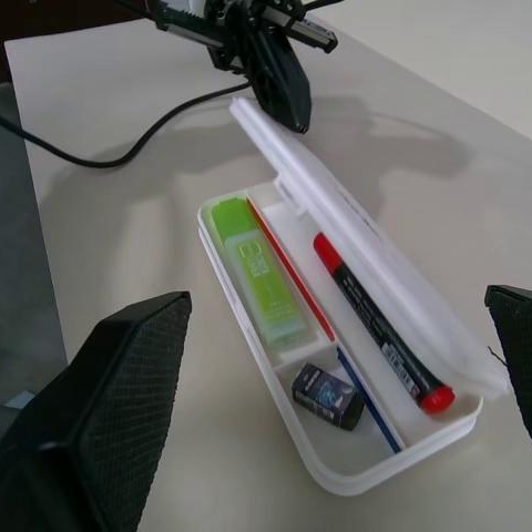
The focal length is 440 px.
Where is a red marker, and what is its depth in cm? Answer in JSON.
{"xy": [427, 390], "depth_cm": 20.0}
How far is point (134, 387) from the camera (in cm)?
6.9
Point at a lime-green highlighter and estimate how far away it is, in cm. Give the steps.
Pixel: (275, 309)
Edges: (239, 280), (276, 263)
Apparent size = √((276 − 239)² + (280 − 263)²) = 41 px
True size ≈ 2.4 cm
Distance = focal length × true size ÷ apparent size = 440 × 2.4 ÷ 41 = 25.8 cm
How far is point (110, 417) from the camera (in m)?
0.061
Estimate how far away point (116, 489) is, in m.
0.063
